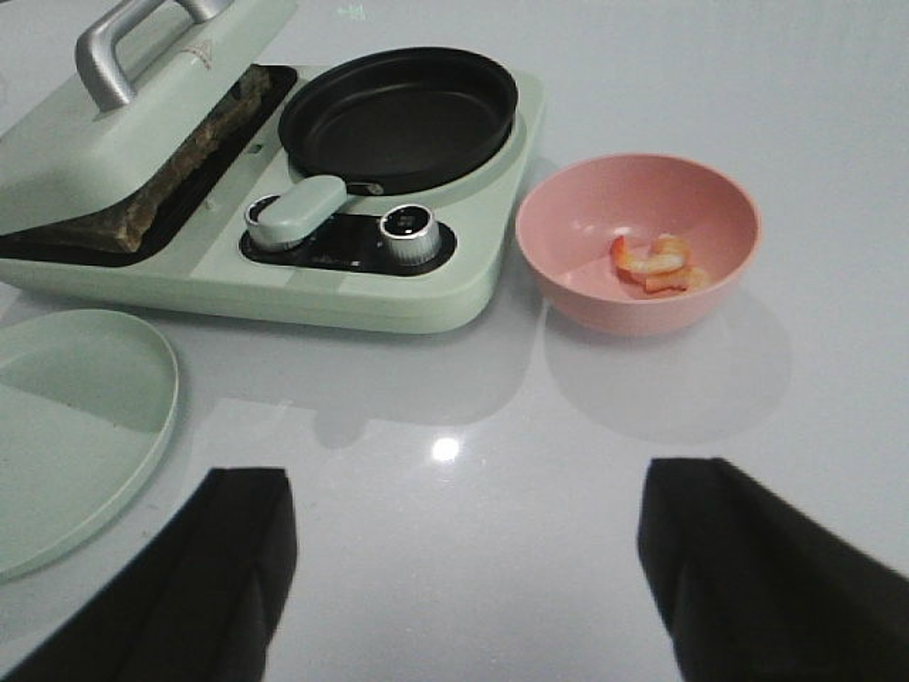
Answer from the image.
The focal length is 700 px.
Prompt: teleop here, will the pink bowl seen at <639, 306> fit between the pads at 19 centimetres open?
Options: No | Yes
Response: Yes

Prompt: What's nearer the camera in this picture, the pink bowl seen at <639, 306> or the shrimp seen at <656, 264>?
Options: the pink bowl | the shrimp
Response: the pink bowl

